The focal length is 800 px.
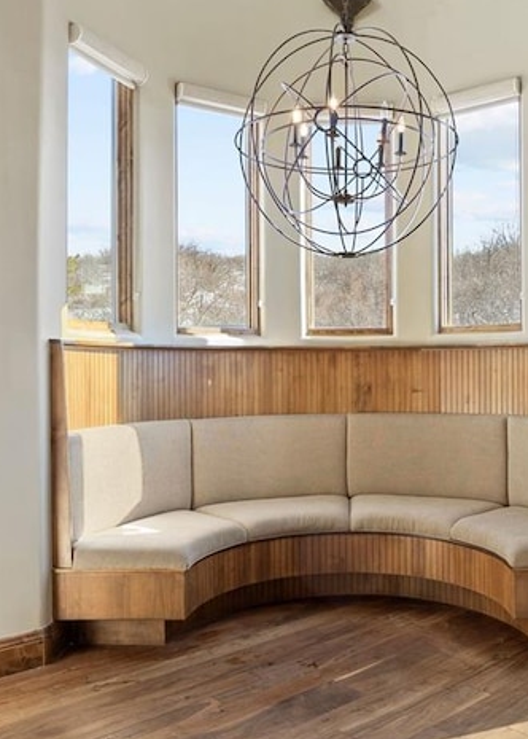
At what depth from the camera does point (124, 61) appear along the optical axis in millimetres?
4145

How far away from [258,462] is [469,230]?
6.04 feet

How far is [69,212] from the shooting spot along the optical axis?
13.1 feet

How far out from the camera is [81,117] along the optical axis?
405cm

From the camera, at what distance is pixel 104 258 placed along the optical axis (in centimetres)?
426

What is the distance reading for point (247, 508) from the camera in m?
4.38

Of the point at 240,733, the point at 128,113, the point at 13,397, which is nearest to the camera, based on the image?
the point at 240,733

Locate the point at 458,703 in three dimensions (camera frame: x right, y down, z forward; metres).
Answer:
(0.74, 1.24, 3.10)

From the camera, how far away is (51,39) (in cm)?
363

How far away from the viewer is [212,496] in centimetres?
454

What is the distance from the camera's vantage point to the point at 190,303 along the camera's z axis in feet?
15.5

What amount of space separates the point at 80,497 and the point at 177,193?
5.91ft

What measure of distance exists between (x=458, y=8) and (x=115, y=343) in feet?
9.11

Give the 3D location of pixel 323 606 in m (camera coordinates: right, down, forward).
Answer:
(0.32, 1.22, 4.34)

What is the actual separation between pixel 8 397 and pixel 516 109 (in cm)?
306

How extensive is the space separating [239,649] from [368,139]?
303cm

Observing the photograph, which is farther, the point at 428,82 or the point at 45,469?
the point at 428,82

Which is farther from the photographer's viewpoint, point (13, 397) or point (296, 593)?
point (296, 593)

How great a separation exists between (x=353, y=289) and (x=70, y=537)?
87.7 inches

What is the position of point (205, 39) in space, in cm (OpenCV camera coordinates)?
(-34, -194, 460)

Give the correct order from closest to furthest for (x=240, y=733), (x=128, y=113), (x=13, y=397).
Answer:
(x=240, y=733), (x=13, y=397), (x=128, y=113)

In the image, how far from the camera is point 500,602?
12.2 ft

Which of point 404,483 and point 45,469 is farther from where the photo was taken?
point 404,483
